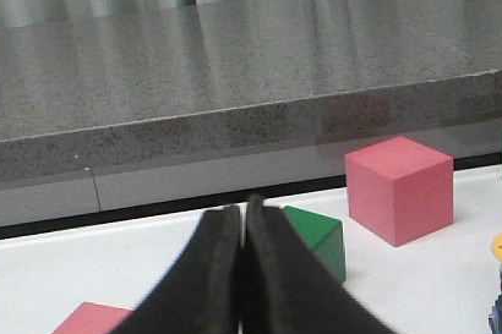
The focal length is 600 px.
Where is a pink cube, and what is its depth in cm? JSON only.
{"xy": [399, 178], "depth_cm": 45.6}
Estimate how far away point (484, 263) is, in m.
0.444
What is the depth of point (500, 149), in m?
0.574
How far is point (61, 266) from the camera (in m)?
0.507
